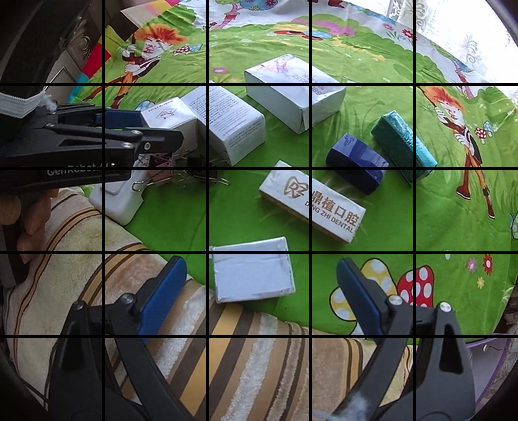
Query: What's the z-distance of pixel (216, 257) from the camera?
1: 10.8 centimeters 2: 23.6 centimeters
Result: 1
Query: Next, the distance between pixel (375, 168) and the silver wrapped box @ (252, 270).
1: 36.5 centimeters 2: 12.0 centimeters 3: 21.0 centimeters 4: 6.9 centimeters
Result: 2
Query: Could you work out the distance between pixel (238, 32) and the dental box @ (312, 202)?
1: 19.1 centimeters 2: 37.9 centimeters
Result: 2
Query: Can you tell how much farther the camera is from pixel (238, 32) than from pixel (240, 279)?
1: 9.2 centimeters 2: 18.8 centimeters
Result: 2
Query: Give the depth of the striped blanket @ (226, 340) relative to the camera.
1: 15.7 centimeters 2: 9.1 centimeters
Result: 2
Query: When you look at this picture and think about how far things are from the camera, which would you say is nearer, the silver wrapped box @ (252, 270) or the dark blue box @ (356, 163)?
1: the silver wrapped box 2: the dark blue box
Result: 1
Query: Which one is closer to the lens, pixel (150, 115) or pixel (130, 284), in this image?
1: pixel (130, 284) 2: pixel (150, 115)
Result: 1
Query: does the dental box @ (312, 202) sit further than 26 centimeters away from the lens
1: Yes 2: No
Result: 2
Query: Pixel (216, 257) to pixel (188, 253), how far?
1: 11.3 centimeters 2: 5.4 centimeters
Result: 2
